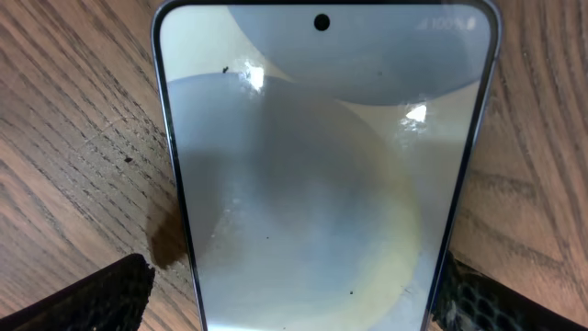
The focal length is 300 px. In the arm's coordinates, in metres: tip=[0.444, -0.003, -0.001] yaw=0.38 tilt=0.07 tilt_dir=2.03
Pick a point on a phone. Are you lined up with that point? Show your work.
Phone: pixel (323, 95)
Where the gripper would land: (291, 271)
Offset right in the picture ≈ 0.007 m
Offset up in the picture ≈ 0.056 m
Picture right, in the arm's axes = (cos(yaw), sin(yaw)) = (cos(0.38), sin(0.38)) = (0.929, 0.371)
Picture up, in the arm's axes = (-sin(yaw), cos(yaw)) = (-0.371, 0.929)
Move = offset right × picture right + offset up × picture up = 0.007 × (0.929, 0.371) + 0.056 × (-0.371, 0.929) = (-0.014, 0.055) m
New position = tip + move = (0.444, -0.003) + (-0.014, 0.055) = (0.430, 0.052) m
Length of the move = √((-0.014)² + 0.055²) = 0.057 m
Lined up (within 0.02 m)? 0.057 ≥ 0.02, so no
